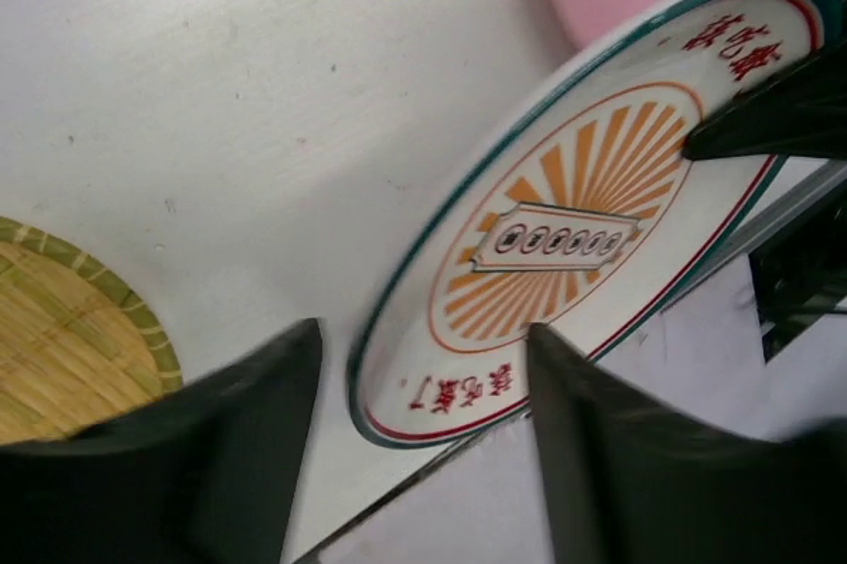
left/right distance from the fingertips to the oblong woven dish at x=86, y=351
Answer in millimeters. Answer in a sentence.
For the fingers to line up with the oblong woven dish at x=86, y=351, the hand should shift 145 millimeters to the left.

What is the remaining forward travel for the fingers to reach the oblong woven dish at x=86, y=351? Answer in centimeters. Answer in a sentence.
The remaining forward travel before the fingers are even with the oblong woven dish at x=86, y=351 is 3.8 centimeters.

